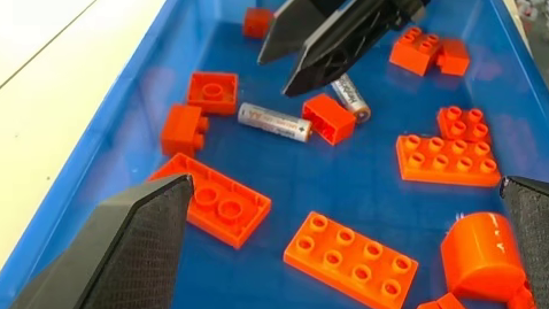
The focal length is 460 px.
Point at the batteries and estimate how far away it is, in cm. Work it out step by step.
Pixel: (276, 121)
Edge pixels: (238, 111), (309, 132)
Size in pixels = sqrt((309 - 238)**2 + (132 - 111)**2) = 74 px
Physical size ~ 4.5 cm
Depth = focal length * physical size / size in pixels = 460 * 4.5 / 74 = 28.0 cm
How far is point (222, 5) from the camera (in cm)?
35.4
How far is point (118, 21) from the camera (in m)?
0.36
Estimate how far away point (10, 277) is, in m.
0.15
